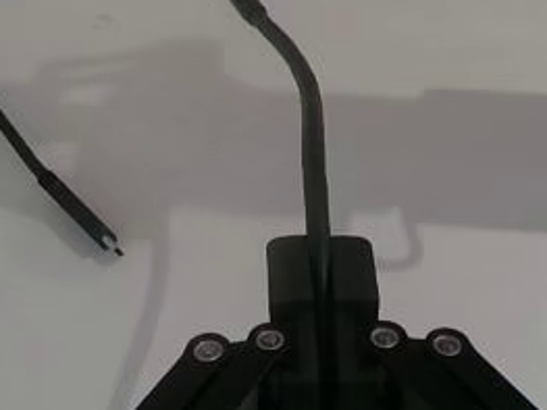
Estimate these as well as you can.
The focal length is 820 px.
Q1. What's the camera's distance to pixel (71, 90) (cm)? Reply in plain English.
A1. Measured from the camera, pixel (71, 90) is 34.8 centimetres away.

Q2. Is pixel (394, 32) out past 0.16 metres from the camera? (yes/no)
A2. Yes

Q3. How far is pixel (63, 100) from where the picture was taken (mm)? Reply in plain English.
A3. The range from the camera to pixel (63, 100) is 344 millimetres.

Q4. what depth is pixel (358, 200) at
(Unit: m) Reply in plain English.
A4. Along the camera's viewing axis, pixel (358, 200) is 0.301 metres out.

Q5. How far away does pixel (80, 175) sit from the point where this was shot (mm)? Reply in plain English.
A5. The camera sees pixel (80, 175) at a depth of 318 millimetres.

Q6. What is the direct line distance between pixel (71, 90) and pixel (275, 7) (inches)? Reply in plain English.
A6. The straight-line distance between pixel (71, 90) and pixel (275, 7) is 4.0 inches.

